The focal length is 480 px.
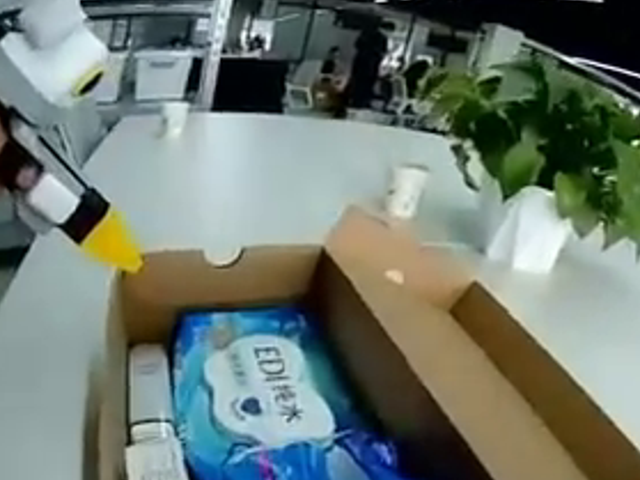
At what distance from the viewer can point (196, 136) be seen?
3.877 feet

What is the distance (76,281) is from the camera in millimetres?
469

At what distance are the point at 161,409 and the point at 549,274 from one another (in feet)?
1.936

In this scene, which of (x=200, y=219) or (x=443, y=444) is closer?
(x=443, y=444)

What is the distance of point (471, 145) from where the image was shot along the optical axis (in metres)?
0.647

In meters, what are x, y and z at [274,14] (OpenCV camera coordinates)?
(-0.755, -3.127, 6.165)

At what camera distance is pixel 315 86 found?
561.3 centimetres

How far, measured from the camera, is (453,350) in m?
0.353

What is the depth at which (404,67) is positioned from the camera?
20.347 feet

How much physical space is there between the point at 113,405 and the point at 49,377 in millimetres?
148

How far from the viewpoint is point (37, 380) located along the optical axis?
12.75 inches

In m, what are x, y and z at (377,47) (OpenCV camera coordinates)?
(0.605, -2.576, 6.030)

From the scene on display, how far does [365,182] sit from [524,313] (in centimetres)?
48.2

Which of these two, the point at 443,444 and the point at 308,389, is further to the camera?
the point at 308,389

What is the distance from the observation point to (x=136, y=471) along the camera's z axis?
0.185 m

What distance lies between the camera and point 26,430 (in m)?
0.275

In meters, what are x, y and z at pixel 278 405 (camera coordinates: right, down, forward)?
(-0.027, 0.099, 0.285)

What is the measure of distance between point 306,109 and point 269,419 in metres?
5.412

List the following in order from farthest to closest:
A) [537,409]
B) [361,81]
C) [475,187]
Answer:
[361,81], [475,187], [537,409]

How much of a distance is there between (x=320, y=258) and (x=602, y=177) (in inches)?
15.66

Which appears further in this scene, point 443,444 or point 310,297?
point 310,297

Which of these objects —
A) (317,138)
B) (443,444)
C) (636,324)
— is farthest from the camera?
(317,138)

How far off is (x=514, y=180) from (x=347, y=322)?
0.307 m
